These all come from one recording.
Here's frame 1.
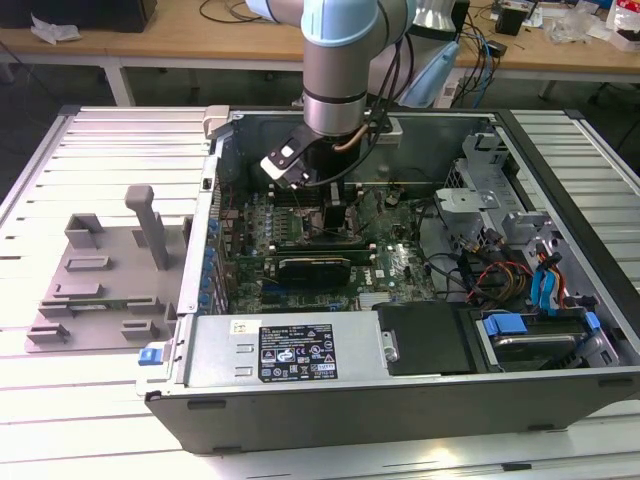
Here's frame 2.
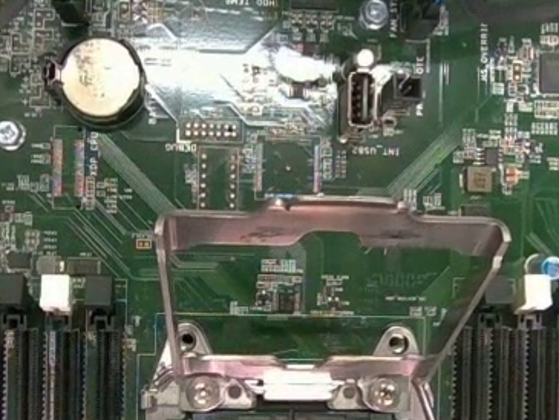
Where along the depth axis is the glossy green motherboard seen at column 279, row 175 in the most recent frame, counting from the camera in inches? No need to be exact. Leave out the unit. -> 6
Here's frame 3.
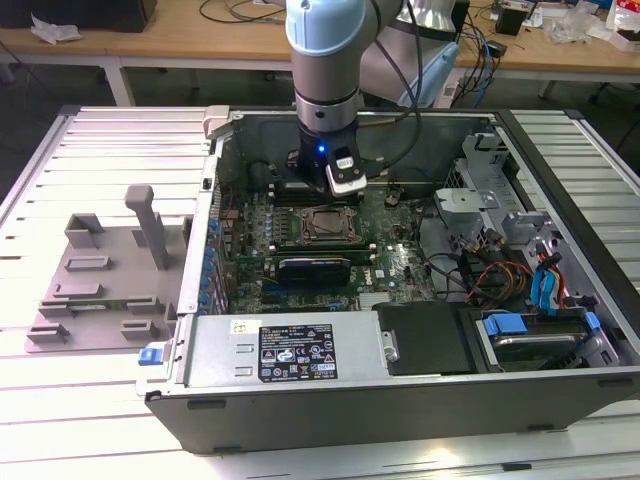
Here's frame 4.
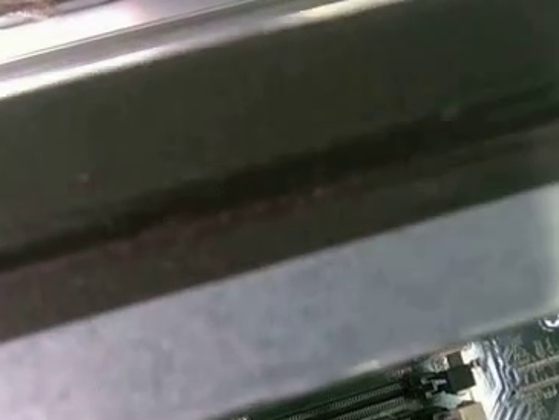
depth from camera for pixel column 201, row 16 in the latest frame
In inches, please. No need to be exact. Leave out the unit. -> 9
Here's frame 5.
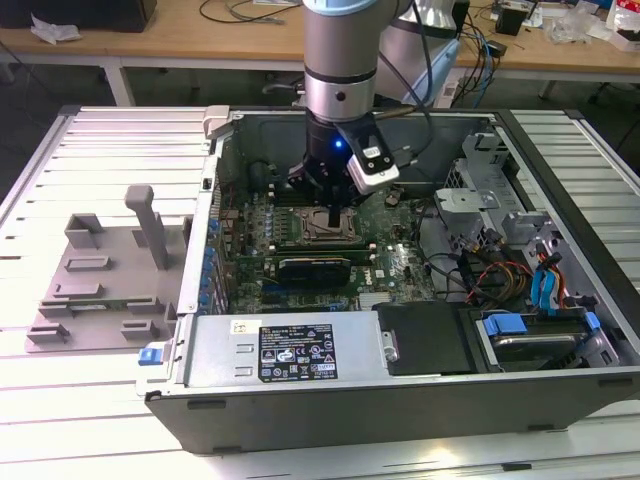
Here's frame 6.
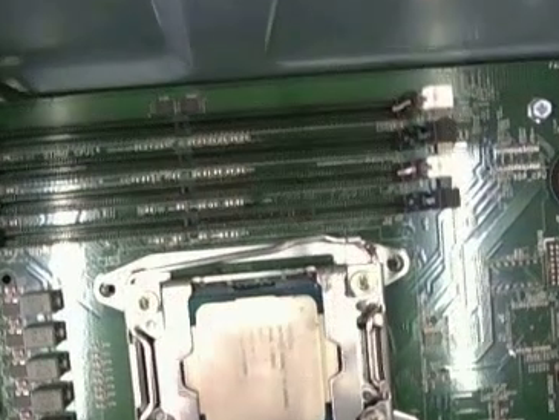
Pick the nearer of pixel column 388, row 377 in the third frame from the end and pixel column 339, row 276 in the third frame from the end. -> pixel column 339, row 276 in the third frame from the end
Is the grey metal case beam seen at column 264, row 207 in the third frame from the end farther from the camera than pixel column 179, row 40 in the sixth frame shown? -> No.
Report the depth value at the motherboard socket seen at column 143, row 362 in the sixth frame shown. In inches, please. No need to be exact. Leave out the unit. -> 8
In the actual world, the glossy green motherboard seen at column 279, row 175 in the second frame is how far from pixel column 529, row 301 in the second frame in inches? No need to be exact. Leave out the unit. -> 3
